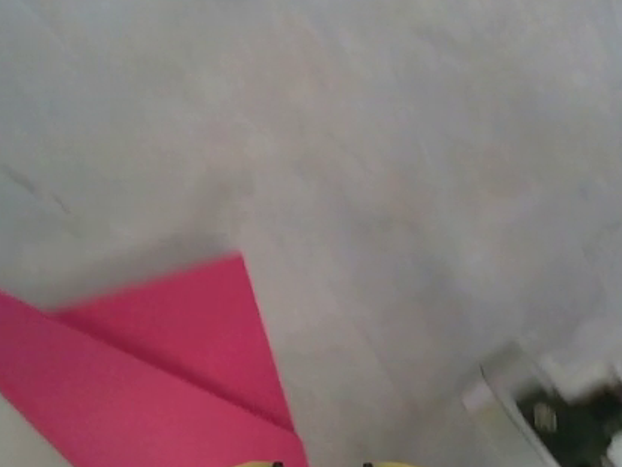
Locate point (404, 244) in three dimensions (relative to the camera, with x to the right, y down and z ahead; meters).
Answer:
(0.037, 0.005, 0.236)

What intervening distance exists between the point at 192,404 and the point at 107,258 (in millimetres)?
49

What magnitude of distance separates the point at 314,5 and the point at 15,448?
18.3 centimetres

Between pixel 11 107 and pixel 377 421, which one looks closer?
pixel 11 107

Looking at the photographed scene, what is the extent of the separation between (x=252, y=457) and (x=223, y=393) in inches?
0.86

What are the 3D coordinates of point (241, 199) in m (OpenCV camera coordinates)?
(-0.023, -0.011, 0.197)

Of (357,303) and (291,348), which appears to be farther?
(357,303)

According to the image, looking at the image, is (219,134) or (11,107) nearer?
(11,107)

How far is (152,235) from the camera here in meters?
0.177

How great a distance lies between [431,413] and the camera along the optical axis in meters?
0.227

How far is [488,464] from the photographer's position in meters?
0.238

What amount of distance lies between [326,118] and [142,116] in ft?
0.235

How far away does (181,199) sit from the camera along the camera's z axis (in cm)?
18.5

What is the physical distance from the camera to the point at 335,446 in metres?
0.198

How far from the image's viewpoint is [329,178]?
221mm

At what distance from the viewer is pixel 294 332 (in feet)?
0.651

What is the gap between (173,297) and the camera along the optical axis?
0.578ft
